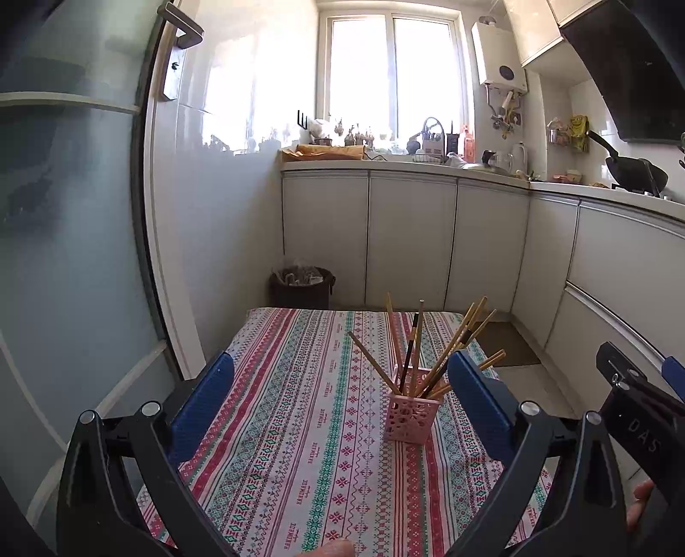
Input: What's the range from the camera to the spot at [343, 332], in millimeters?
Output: Depth: 647 millimeters.
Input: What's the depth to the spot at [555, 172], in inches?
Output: Depth: 43.3 inches.
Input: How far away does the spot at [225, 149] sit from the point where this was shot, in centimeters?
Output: Roughly 66.0 centimeters.
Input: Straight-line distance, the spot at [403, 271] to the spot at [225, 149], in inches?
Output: roughly 36.1 inches
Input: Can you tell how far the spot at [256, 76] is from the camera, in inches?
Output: The spot at [256, 76] sits about 28.6 inches away.
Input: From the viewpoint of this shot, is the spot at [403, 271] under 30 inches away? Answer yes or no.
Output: no
